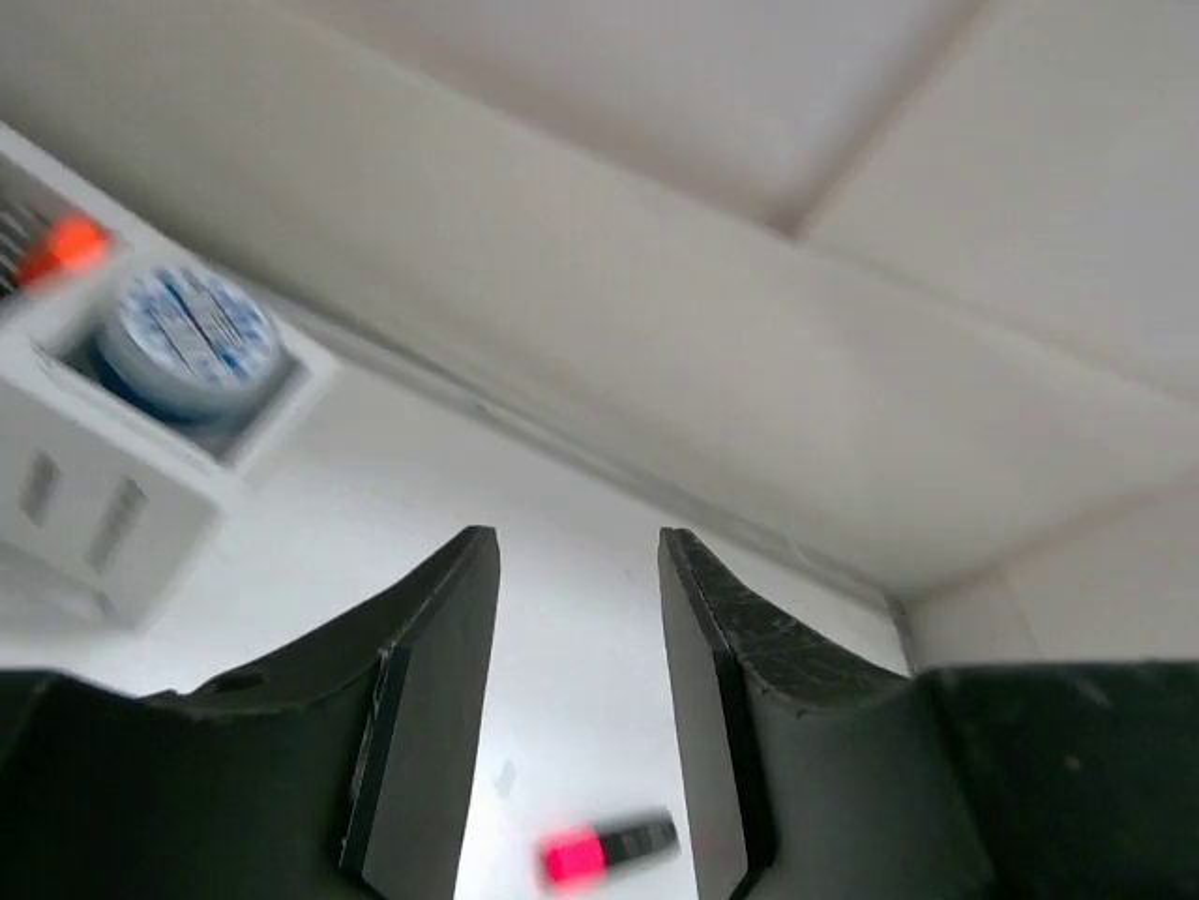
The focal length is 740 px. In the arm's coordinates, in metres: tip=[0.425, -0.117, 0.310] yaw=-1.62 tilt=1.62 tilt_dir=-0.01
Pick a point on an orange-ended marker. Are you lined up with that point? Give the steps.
Orange-ended marker: pixel (72, 244)
Spot straight below the gripper: (164, 859)
Error right in the image ≈ -0.146 m
Error up in the image ≈ 0.195 m
Image right, in the arm's axes = (cos(yaw), sin(yaw)) = (cos(-1.62), sin(-1.62)) = (-0.049, -0.999)
Image up, in the arm's axes = (-sin(yaw), cos(yaw)) = (0.999, -0.049)
Move = error right × image right + error up × image up = -0.146 × (-0.049, -0.999) + 0.195 × (0.999, -0.049) = (0.202, 0.136) m
New position = tip + move = (0.425, -0.117) + (0.202, 0.136) = (0.627, 0.019) m
Distance to move = √(0.202² + 0.136²) = 0.244 m
Lined up (within 0.02 m)? 0.244 ≥ 0.02, so no
